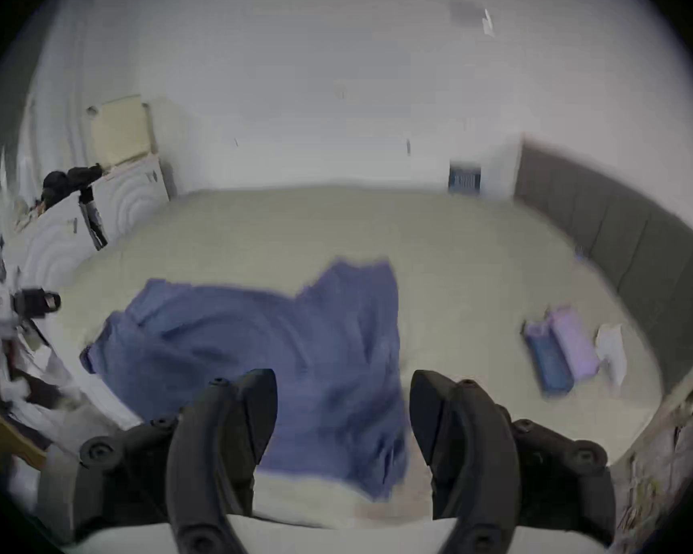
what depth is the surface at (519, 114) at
About 29.2 inches
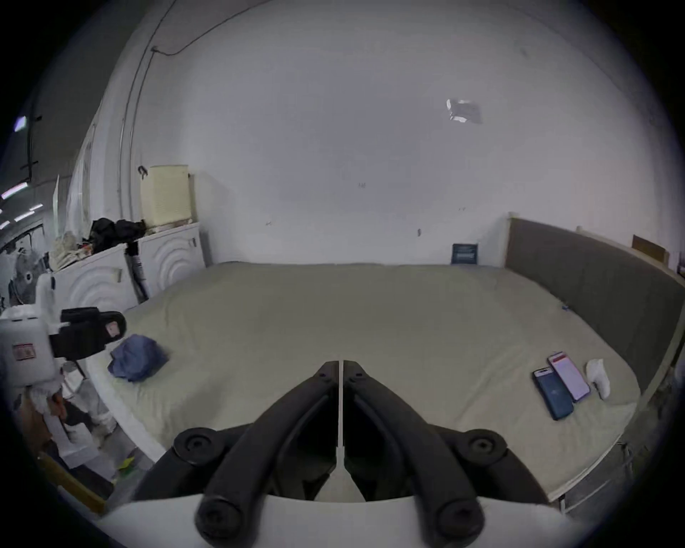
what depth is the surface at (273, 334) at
About 21.7 inches
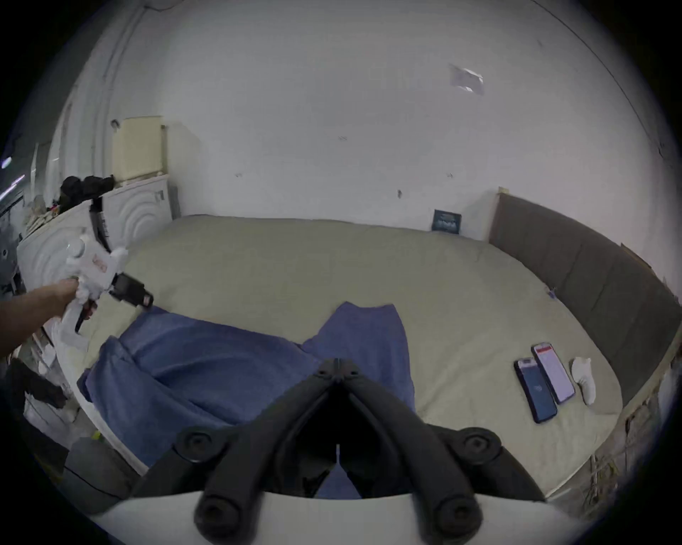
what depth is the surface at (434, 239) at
About 35.2 inches
